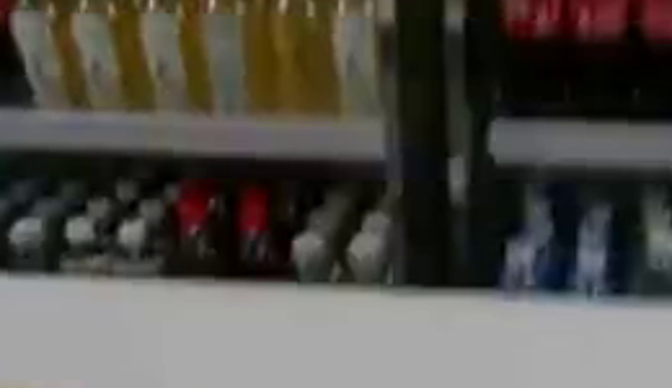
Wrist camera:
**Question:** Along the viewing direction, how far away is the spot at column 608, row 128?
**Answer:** 0.883 metres

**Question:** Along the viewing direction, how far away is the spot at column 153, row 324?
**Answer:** 0.454 metres

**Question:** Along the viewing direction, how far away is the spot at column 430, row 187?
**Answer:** 0.874 metres

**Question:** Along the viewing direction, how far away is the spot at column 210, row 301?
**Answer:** 0.473 metres

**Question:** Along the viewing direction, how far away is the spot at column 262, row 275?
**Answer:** 1.058 metres

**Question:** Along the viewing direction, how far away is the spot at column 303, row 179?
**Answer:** 1.187 metres

